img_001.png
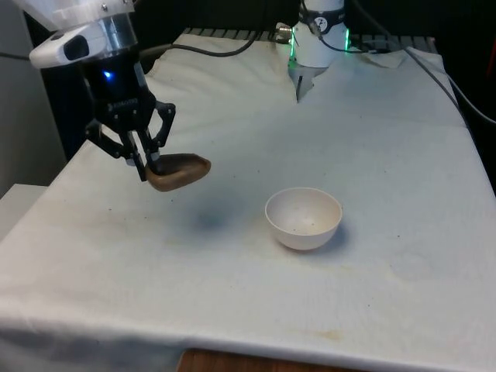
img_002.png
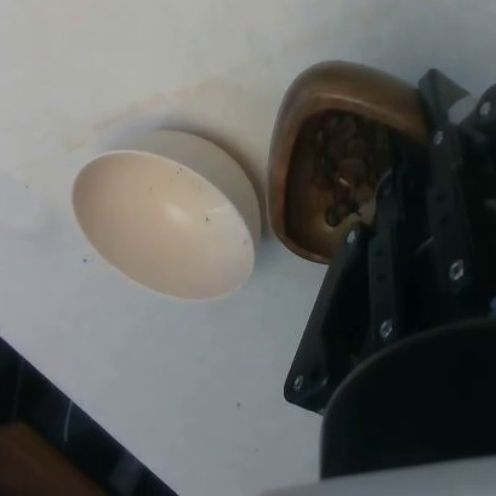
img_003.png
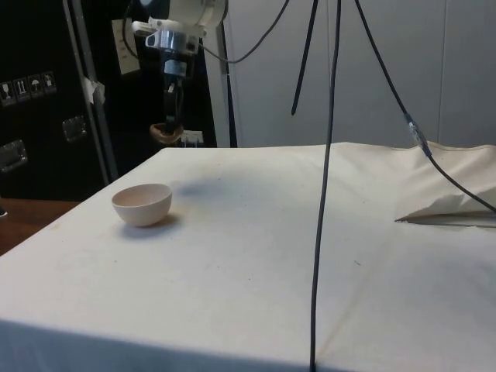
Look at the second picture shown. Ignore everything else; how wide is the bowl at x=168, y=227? Around 115 millimeters across.
